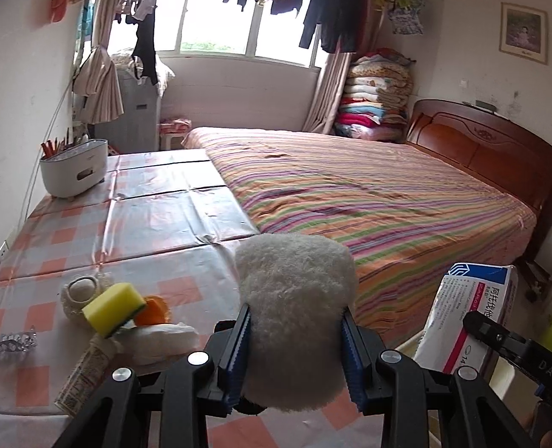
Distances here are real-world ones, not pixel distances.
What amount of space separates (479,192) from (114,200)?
1.772 meters

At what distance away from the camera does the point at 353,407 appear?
0.208 meters

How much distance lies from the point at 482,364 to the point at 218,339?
8.29 inches

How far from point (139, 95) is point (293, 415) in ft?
6.948

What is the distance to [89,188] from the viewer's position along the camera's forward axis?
581 mm

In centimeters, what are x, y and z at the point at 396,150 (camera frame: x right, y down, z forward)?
(91.1, -57.5, 179.3)

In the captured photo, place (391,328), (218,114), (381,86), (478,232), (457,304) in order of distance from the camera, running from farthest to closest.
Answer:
(218,114)
(381,86)
(478,232)
(391,328)
(457,304)

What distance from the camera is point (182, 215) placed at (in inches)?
20.30

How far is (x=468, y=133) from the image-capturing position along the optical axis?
1.735m

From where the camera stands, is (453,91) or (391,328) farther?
(453,91)

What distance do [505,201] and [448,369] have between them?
1.737 metres

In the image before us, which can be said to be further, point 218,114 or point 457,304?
point 218,114

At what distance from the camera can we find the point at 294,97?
9.046 feet

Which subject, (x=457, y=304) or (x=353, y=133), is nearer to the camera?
(x=457, y=304)

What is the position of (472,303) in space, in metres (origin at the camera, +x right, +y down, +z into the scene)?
(0.178, 0.070, 0.179)

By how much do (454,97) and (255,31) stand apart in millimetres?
2102

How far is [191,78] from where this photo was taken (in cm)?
220.6

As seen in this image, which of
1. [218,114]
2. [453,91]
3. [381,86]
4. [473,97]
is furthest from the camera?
[218,114]

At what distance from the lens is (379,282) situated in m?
0.420

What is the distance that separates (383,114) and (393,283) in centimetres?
236.8

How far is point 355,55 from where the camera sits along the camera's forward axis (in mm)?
2450

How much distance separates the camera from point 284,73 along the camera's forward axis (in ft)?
8.411

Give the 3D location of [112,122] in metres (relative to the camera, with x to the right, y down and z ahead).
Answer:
(-1.281, -0.812, 1.637)
